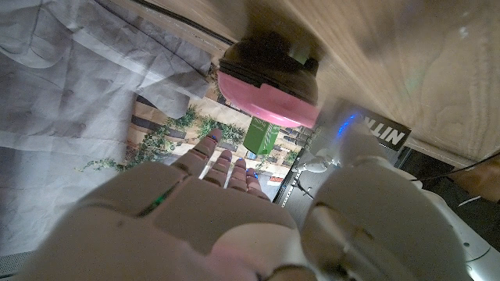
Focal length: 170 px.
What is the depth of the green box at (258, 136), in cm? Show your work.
Actual size ≈ 8.5 cm
Edge pixels: (246, 132), (274, 142)
Size in pixels = √((274 - 246)² + (142 - 132)²) = 30 px
Depth = focal length · actual size / size in pixels = 170 · 8.5 / 30 = 48.2 cm
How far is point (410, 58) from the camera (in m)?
0.101
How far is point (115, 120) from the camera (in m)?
0.610
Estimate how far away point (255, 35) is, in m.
0.192
